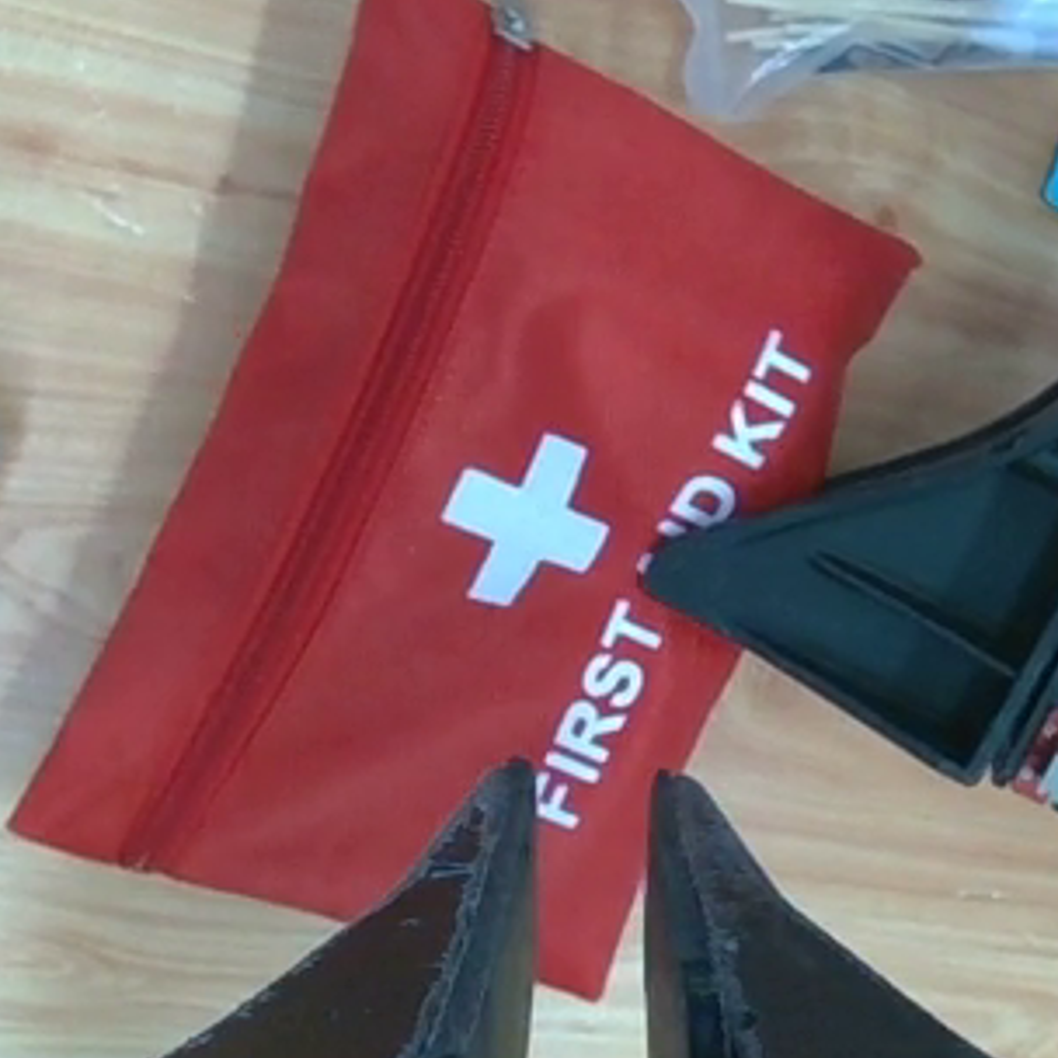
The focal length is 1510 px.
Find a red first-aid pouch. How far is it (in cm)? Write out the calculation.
Position in the image: (569, 318)
Edges: (310, 908), (646, 102)
Size in the image = sqrt((646 - 310)**2 + (908 - 102)**2) = 873 px
Actual size ~ 17.6 cm
Distance from the camera = focal length * actual size / size in the image = 1510 * 17.6 / 873 = 30.4 cm
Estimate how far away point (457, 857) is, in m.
0.117
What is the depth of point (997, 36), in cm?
34.9
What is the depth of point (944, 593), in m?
0.293
